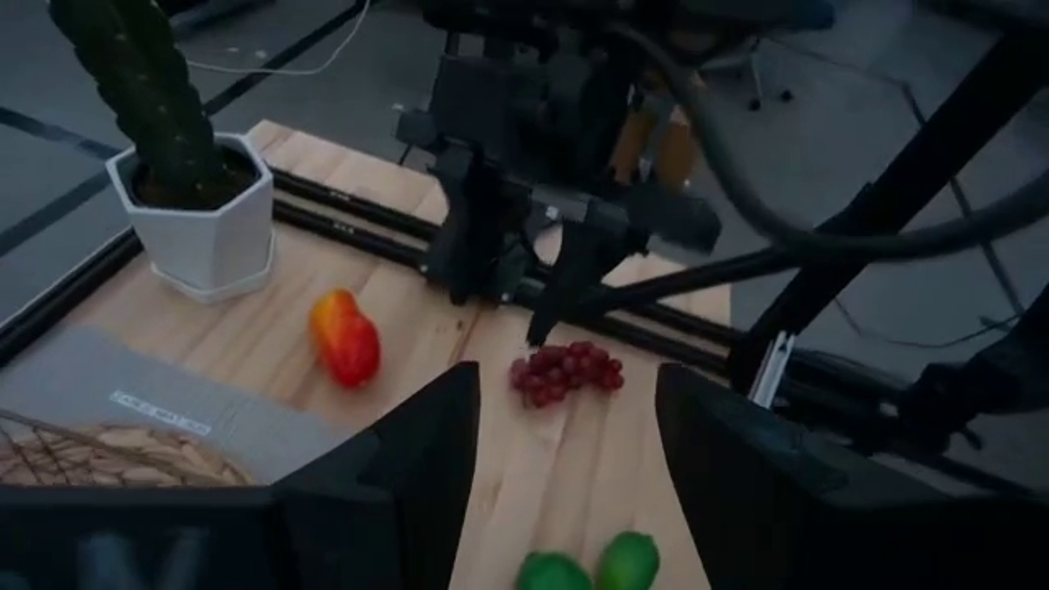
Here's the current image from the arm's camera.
The width across the red-orange fruit seen at column 346, row 335 works out to 6.7 centimeters.
The distance from the camera to the red-orange fruit seen at column 346, row 335 is 54.4 centimeters.
